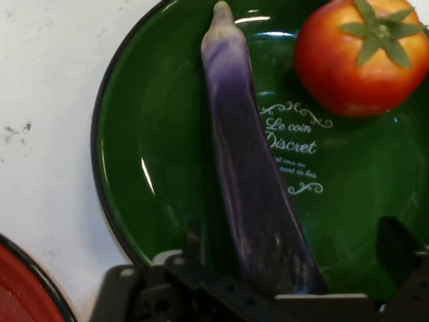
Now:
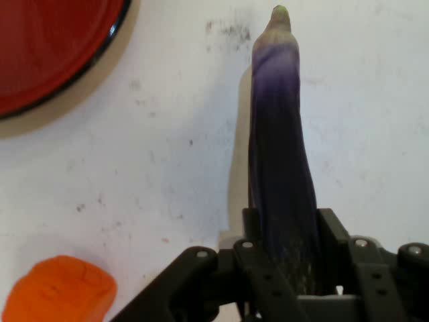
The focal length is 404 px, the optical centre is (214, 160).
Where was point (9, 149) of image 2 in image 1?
out of view
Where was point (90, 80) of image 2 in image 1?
out of view
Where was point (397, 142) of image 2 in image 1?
out of view
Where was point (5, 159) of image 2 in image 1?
out of view
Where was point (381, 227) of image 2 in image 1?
out of view
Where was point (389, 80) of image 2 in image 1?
out of view
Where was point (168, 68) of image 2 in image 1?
out of view
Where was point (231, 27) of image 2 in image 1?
out of view
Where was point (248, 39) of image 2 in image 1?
out of view
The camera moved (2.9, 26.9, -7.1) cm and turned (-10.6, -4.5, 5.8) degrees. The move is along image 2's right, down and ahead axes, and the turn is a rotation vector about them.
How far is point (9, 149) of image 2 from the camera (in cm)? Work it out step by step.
In image 1: out of view, so can't triangulate
Depth by eye ≈ 31.0 cm
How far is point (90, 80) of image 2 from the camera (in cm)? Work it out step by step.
In image 1: out of view, so can't triangulate
Depth by eye ≈ 31.0 cm
